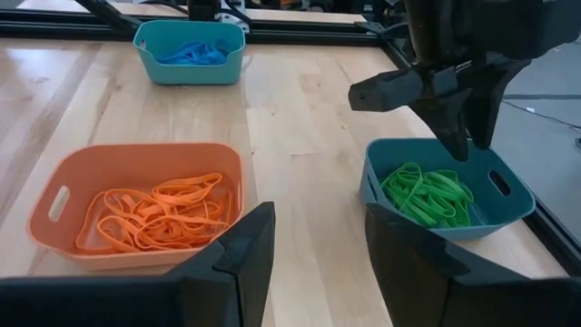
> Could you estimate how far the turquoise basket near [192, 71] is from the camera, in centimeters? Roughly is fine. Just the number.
43
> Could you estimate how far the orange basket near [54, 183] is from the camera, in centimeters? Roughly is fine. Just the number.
23
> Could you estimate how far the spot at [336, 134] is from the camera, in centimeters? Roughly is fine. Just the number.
40
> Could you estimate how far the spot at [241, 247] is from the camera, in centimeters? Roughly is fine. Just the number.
7
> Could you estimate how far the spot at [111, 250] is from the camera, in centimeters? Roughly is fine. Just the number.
24
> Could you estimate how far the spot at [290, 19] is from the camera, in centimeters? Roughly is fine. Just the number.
64
